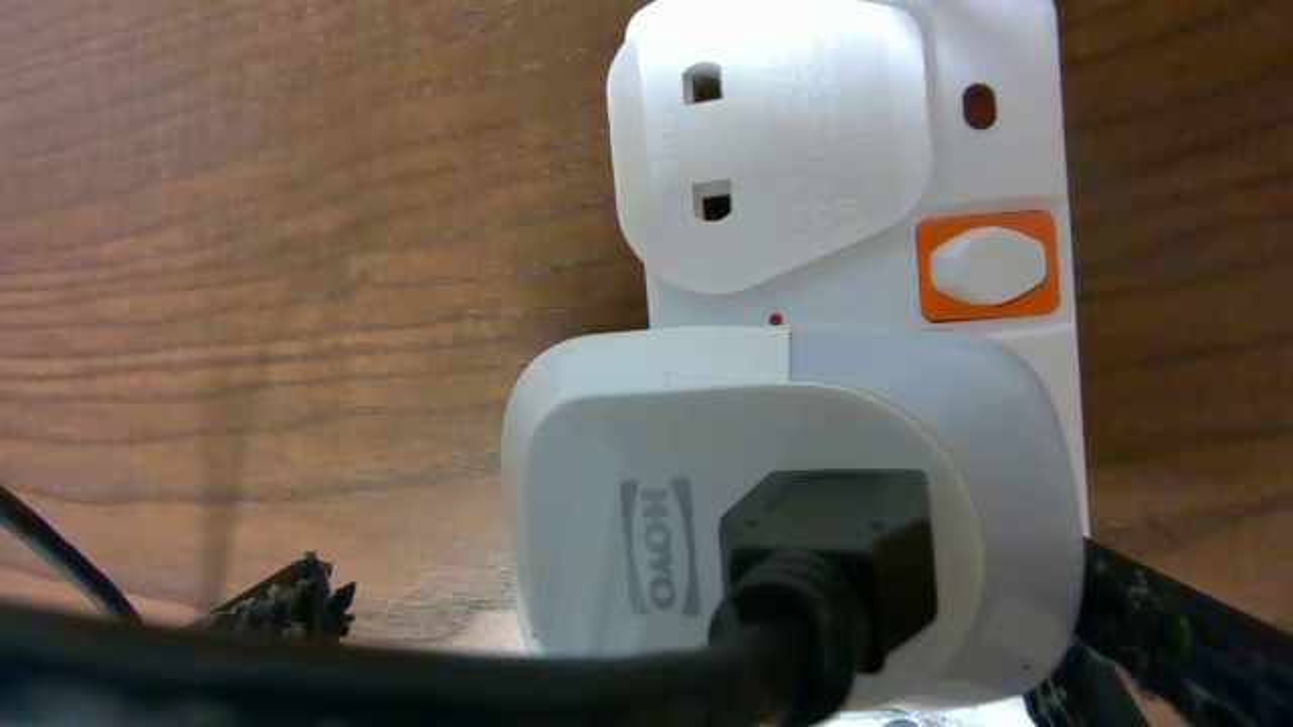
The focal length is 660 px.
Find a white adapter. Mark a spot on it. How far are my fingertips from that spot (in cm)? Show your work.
Where the fingertips would meet: at (639, 601), depth ≈ 9.5 cm
White adapter: at (657, 421), depth ≈ 7.7 cm
Forward = object depth - fingertip depth = 7.7 - 9.5 = -1.8 cm
Right of the fingertips ≈ 0.2 cm
Down from the fingertips ≈ -2.8 cm
Straight-line distance = sqrt(forward^2 + right^2 + down^2) = sqrt((-1.8)^2 + 0.2^2 + (-2.8)^2) = 3.3 cm
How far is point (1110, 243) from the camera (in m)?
0.112
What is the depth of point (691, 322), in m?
0.109
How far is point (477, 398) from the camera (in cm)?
14.8
